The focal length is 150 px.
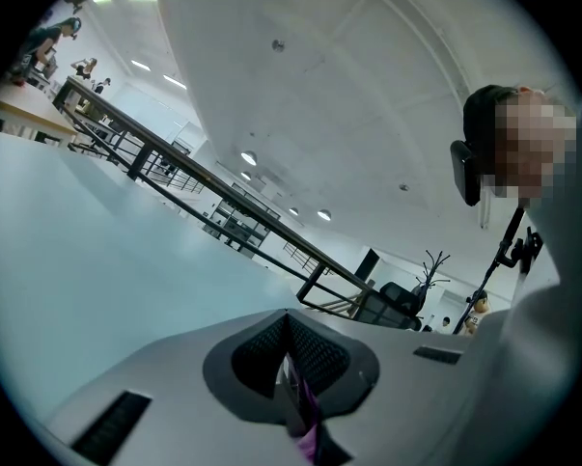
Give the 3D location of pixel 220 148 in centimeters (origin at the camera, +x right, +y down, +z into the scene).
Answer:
(-292.2, -354.5, 520.4)

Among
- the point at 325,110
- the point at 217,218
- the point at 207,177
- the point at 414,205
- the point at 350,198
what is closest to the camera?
the point at 207,177

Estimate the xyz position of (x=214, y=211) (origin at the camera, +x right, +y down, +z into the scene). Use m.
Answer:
(-3.698, -1.034, 6.552)

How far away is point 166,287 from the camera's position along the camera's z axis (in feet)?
0.762

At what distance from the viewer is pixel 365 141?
249.5 cm

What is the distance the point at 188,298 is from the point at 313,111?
11.525 ft

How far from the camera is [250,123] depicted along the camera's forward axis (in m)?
3.511

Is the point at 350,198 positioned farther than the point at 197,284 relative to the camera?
Yes

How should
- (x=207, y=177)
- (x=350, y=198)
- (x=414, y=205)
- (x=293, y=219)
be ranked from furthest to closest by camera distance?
(x=293, y=219) > (x=350, y=198) > (x=414, y=205) > (x=207, y=177)

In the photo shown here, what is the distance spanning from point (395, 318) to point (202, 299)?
4.697 ft

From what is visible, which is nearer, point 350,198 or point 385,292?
point 385,292

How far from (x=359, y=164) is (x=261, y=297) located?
366.3cm

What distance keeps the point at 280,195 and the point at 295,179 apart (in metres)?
1.954

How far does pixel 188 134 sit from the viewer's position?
3998 mm

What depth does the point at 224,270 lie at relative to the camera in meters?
0.484

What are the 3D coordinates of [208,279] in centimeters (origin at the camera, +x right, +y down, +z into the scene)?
(-23.3, 13.3, 37.2)

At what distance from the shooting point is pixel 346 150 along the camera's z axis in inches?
116.02

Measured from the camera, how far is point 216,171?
20.403 feet

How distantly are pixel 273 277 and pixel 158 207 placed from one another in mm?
656

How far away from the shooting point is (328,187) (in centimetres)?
460.4

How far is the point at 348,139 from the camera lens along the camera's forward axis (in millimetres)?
2672

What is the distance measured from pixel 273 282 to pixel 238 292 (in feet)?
0.954
